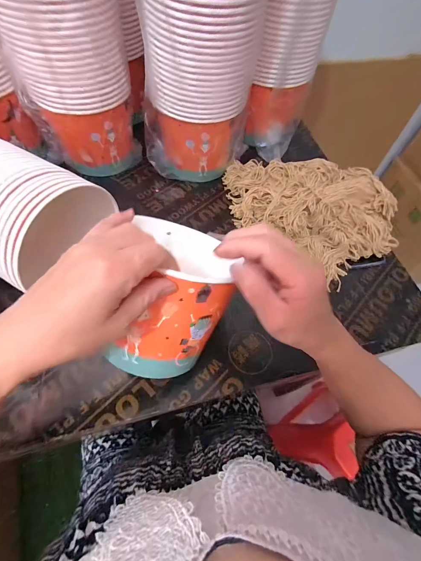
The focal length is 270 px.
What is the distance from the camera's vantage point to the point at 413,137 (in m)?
1.228

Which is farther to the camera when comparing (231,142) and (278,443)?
(278,443)

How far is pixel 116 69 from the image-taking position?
0.424 metres

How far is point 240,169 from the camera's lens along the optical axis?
56.1 cm

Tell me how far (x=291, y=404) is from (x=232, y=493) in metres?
0.911

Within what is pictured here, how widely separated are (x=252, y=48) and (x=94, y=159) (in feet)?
1.053

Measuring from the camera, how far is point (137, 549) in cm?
18.2

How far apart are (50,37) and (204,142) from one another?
24.9 cm

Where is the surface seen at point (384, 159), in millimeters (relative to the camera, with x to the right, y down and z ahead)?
(862, -603, 1333)

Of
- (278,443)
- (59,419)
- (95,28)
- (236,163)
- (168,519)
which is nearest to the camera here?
(168,519)

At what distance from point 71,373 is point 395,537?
1.199ft

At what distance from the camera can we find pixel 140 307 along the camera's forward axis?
0.203 metres

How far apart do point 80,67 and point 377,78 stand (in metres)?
1.290

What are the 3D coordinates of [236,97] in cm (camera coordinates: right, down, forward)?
(4.2, -28.9, 42.3)

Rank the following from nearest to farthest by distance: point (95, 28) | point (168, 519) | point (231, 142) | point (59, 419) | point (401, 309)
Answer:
point (168, 519)
point (59, 419)
point (95, 28)
point (401, 309)
point (231, 142)

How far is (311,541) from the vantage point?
186 millimetres

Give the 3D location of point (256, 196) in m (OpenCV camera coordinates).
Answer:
(0.087, -0.158, 0.504)

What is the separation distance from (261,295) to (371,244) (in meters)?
0.347

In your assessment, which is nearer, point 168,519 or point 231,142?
point 168,519

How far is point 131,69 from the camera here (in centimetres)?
47.0

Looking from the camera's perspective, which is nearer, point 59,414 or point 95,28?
point 59,414

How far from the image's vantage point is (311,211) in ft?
1.501

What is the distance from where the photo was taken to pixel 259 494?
0.731ft
